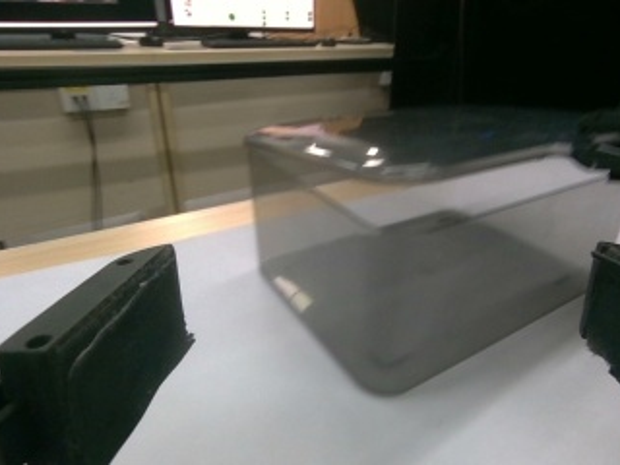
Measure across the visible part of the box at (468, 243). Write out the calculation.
Actual size ≈ 24.8 cm
Edge pixels: (260, 266), (618, 227)
Size in the image = √((618 − 260)² + (266 − 227)²) = 360 px
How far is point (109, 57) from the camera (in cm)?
114.4
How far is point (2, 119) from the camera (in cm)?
109.2
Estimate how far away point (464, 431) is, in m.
0.20
